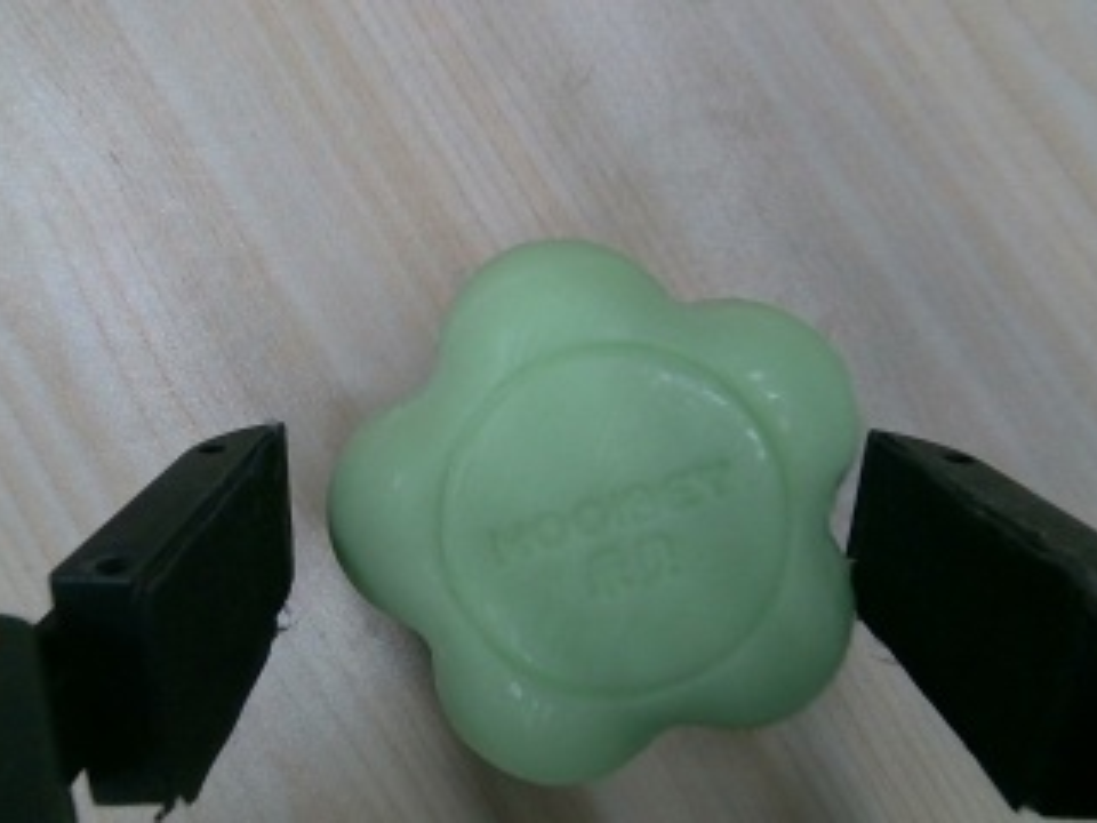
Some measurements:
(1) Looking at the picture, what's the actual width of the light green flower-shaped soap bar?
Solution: 2.3 in
